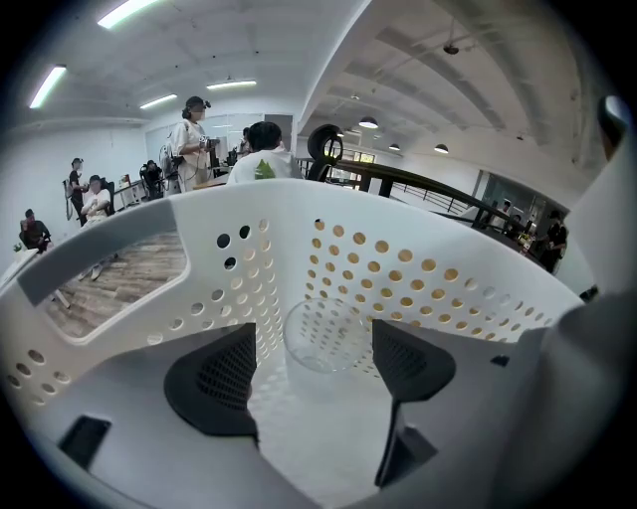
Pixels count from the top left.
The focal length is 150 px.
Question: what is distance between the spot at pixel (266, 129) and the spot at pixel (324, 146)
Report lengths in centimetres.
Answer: 35.7

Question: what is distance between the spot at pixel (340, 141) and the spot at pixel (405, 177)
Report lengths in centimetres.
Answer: 48.2

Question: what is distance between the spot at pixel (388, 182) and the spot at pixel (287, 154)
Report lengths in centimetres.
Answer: 61.0

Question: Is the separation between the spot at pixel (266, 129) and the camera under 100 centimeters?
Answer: yes

